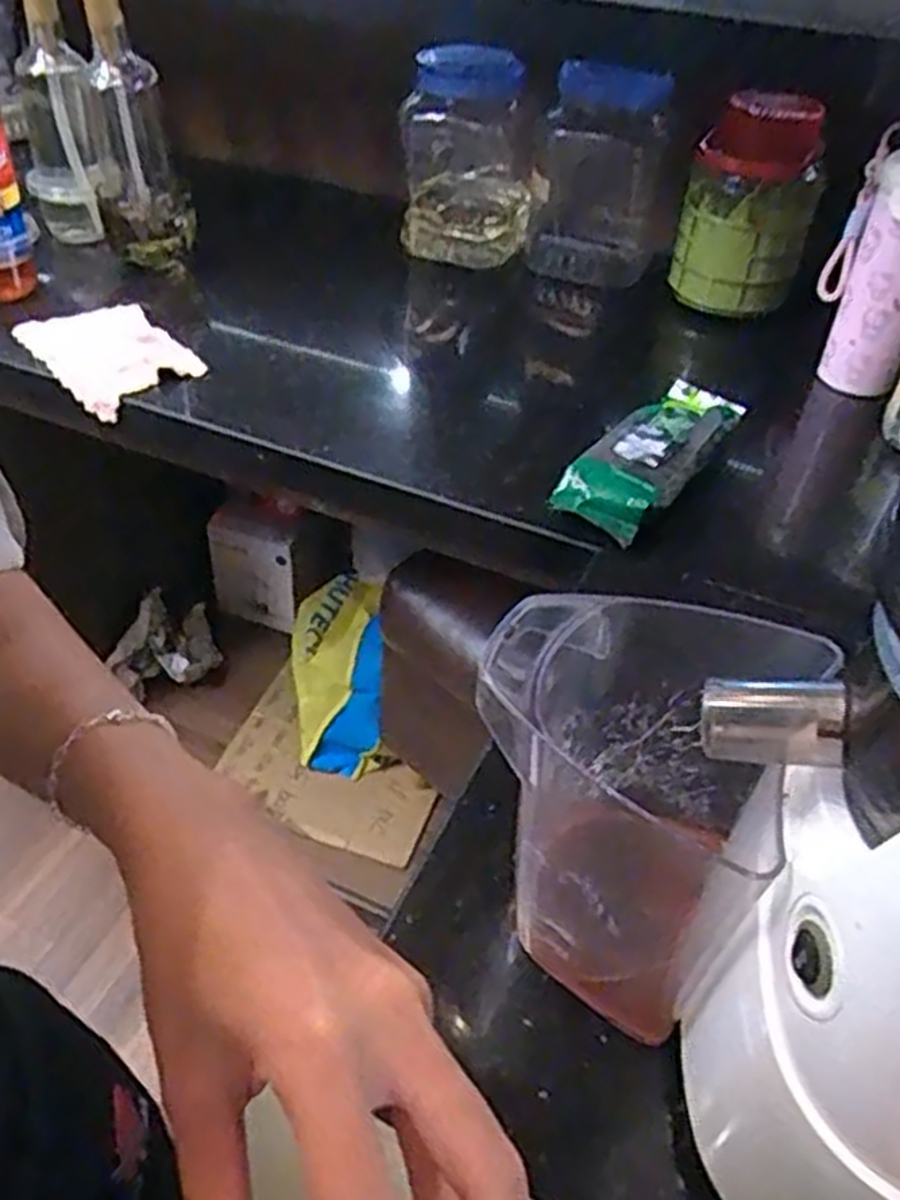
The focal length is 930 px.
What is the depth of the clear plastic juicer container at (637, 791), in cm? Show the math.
Edges: (654, 598), (654, 1046)
Real size ≈ 20.9 cm
Apparent size = 1046 − 598 = 448 px
Depth = focal length × real size ÷ apparent size = 930 × 20.9 ÷ 448 = 43.4 cm
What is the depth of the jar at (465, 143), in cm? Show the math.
Edges: (464, 43), (467, 269)
Real size ≈ 26.1 cm
Apparent size = √((467 − 464)² + (269 − 43)²) = 226 px
Depth = focal length × real size ÷ apparent size = 930 × 26.1 ÷ 226 = 107.4 cm
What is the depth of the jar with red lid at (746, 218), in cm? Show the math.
Edges: (776, 91), (725, 317)
Real size ≈ 23.8 cm
Apparent size = √((776 − 725)² + (317 − 91)²) = 232 px
Depth = focal length × real size ÷ apparent size = 930 × 23.8 ÷ 232 = 95.4 cm
